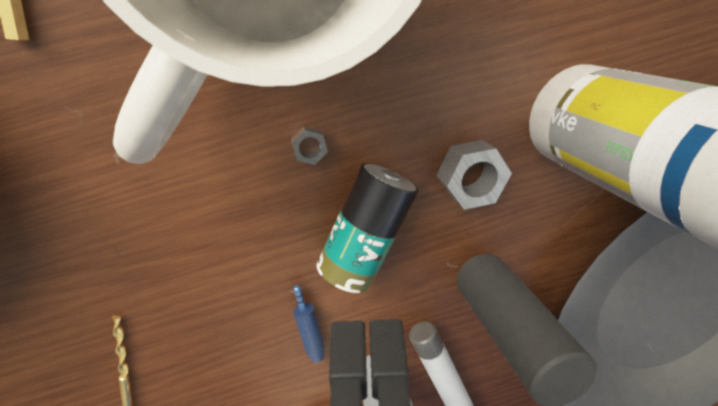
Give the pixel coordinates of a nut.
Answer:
[314, 155]

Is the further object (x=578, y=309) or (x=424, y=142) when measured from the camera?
(x=578, y=309)

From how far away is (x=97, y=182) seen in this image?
6.53 inches

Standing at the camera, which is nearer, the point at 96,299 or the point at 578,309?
the point at 96,299

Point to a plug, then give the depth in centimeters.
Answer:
(308, 327), 20.2 centimeters

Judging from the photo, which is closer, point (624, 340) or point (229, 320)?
point (229, 320)

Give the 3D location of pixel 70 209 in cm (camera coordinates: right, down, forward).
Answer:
(-11.5, 0.3, 16.8)

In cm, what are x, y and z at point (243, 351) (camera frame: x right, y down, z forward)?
(-5.8, 7.5, 21.3)

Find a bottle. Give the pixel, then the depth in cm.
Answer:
(637, 140), 13.5 cm

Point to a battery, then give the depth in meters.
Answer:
[366, 227], 0.168 meters

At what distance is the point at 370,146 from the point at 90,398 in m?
0.184

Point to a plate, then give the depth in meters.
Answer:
(649,319), 0.257 meters

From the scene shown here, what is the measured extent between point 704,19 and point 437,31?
0.406ft

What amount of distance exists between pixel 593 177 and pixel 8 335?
0.832 ft

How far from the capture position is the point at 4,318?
182 mm

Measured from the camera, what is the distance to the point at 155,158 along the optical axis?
166 millimetres

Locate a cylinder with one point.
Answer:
(526, 332)

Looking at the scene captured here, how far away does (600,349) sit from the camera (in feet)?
0.851

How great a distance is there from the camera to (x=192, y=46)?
0.083 meters

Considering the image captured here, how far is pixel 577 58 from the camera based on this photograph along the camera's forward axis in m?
0.183

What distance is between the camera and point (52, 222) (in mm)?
169

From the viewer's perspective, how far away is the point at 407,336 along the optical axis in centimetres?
23.0

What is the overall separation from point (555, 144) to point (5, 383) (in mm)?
268
